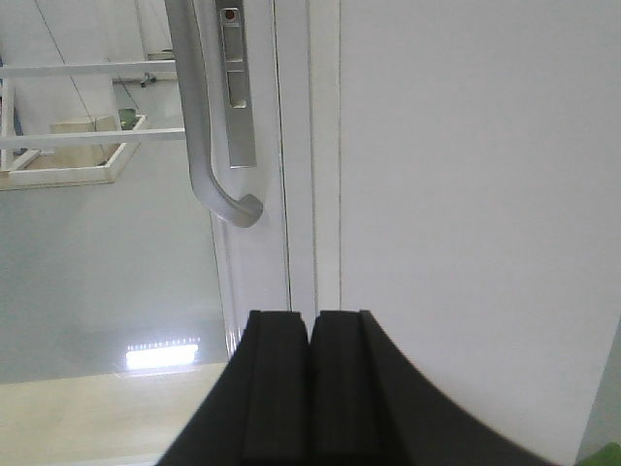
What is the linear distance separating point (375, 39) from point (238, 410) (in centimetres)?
47.4

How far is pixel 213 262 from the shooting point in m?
0.59

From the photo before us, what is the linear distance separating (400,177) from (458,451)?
19.98 inches

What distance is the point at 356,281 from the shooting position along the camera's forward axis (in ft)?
2.01

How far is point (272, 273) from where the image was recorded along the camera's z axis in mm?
585

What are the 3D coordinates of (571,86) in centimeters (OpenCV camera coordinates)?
(29.1, -14.5, 53.8)

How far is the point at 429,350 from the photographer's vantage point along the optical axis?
0.67m

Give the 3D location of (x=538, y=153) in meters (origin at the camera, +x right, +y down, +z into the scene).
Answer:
(0.268, -0.074, 0.568)

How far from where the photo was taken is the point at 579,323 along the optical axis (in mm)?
689

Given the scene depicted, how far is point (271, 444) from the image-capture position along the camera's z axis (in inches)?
2.81

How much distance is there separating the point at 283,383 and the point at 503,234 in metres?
0.58

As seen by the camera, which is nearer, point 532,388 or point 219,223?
point 219,223

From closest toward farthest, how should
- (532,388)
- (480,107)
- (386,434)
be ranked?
(386,434), (480,107), (532,388)

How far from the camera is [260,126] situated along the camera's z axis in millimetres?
505

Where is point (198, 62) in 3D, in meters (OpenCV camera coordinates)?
(-0.097, -0.135, 0.422)

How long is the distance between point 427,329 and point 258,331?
580mm

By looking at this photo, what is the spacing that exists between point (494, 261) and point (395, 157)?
0.20 meters

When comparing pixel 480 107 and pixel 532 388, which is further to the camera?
pixel 532 388

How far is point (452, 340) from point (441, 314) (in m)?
0.05

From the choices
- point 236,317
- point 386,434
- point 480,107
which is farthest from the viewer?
point 236,317

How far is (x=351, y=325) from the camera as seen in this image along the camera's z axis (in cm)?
10.5

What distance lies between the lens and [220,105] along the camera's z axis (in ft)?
1.61
